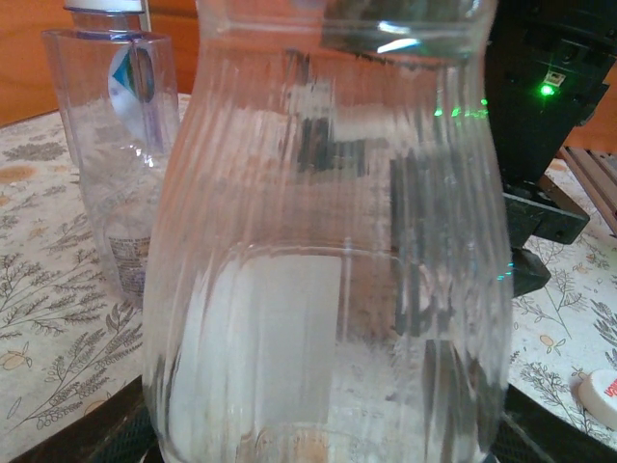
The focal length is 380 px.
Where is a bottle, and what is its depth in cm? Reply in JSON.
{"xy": [112, 68], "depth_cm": 16.4}
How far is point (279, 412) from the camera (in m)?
0.065
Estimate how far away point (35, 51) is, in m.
0.538
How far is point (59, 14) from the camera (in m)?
0.559
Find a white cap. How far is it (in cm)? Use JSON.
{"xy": [599, 388], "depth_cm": 20.1}
